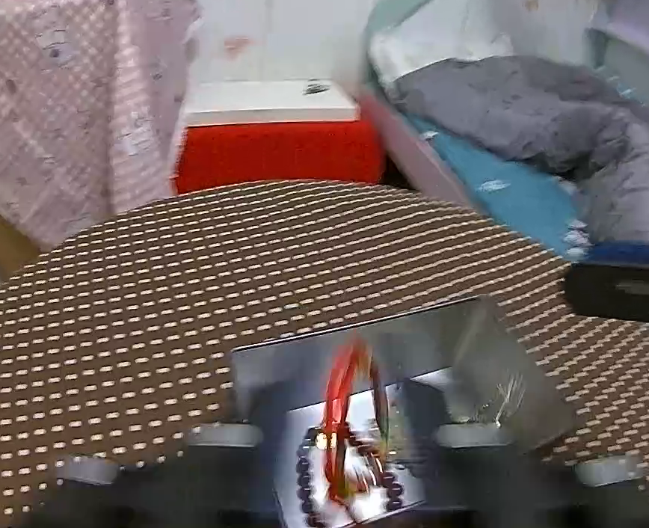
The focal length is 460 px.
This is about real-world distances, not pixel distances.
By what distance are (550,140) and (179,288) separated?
1116mm

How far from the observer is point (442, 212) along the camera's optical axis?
0.432 metres

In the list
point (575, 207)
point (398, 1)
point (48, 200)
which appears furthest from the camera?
point (398, 1)

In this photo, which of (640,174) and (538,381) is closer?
(538,381)

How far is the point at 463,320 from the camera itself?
0.835ft

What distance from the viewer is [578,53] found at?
1.786 m

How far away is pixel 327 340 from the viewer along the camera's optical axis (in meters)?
0.220

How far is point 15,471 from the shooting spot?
194mm

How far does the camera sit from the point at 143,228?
1.206 ft

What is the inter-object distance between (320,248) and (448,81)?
122.6 centimetres

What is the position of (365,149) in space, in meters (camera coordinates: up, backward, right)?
(0.381, -1.511, 0.138)

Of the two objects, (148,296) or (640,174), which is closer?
(148,296)

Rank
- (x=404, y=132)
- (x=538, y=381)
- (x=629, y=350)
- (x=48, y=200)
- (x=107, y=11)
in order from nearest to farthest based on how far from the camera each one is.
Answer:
(x=538, y=381)
(x=629, y=350)
(x=107, y=11)
(x=48, y=200)
(x=404, y=132)

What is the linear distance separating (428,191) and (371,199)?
90.1 cm

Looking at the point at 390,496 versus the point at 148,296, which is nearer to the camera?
the point at 390,496

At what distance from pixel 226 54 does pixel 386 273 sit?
143.3 centimetres

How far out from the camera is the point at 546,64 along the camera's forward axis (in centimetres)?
144.2

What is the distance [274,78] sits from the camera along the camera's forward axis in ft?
5.302

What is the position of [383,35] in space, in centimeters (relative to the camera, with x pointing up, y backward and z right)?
(84.1, -155.1, 21.2)

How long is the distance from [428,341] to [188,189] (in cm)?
129.1

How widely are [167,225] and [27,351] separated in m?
0.162

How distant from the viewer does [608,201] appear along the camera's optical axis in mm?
864

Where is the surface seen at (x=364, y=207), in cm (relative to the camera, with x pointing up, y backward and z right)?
(5.2, -42.3, 3.7)
